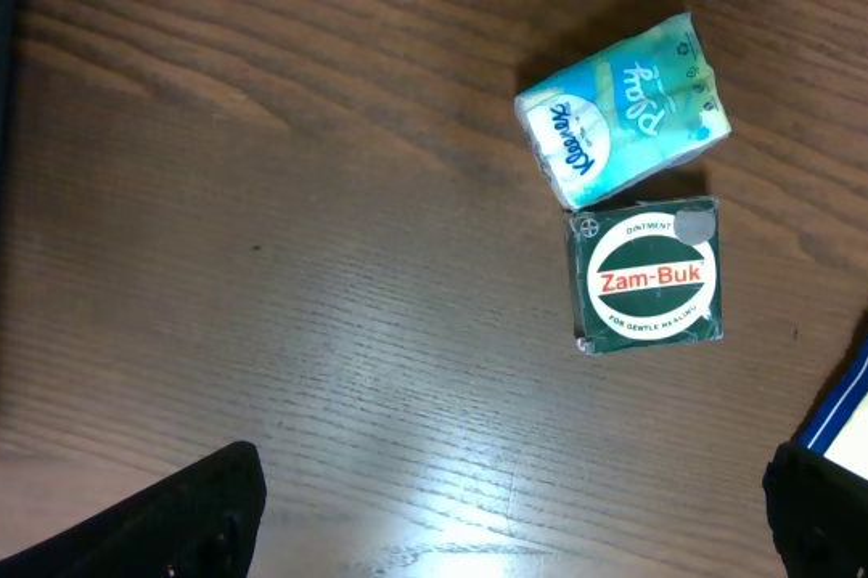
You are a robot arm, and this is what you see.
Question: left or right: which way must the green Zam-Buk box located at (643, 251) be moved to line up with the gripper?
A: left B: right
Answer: A

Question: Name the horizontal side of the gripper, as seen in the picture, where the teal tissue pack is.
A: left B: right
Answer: B

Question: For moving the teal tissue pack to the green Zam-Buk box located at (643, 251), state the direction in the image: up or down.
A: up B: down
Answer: B

